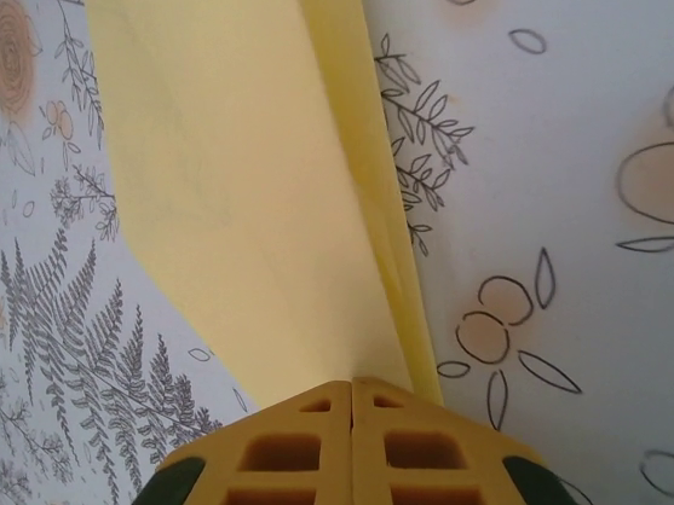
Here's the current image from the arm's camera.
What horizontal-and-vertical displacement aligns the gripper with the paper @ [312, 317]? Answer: Move 0.009 m left and 0.010 m up.
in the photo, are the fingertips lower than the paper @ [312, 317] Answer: Yes.
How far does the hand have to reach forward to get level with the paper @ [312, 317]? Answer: Approximately 0.015 m.
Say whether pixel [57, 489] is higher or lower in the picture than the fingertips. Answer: In the picture, pixel [57, 489] appears lower than the fingertips.
